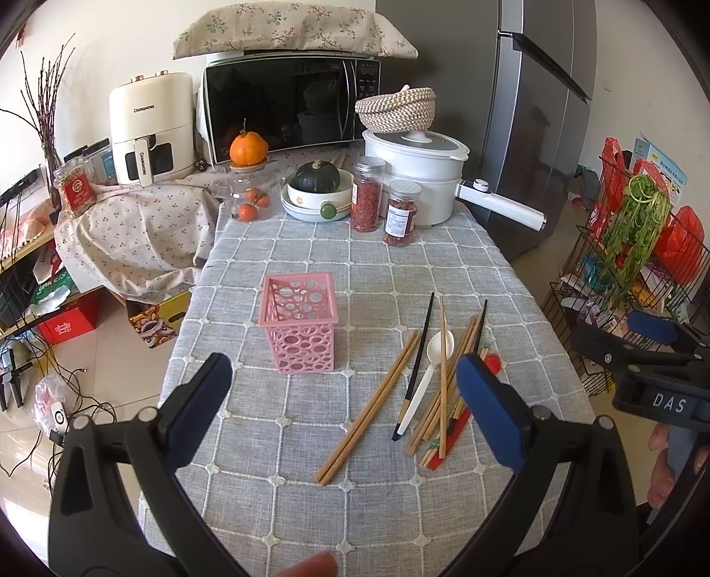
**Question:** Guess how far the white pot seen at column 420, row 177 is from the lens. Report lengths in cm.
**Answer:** 47.7 cm

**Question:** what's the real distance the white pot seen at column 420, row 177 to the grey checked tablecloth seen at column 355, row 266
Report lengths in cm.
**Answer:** 21.1 cm

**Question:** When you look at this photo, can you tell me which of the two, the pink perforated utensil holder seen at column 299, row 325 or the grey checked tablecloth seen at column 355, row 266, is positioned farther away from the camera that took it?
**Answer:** the grey checked tablecloth

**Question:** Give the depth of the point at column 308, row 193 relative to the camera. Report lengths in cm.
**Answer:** 51.3 cm

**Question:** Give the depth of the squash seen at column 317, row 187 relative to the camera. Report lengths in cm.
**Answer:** 53.3 cm

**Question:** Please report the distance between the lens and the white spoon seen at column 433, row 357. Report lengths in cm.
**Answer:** 32.6 cm

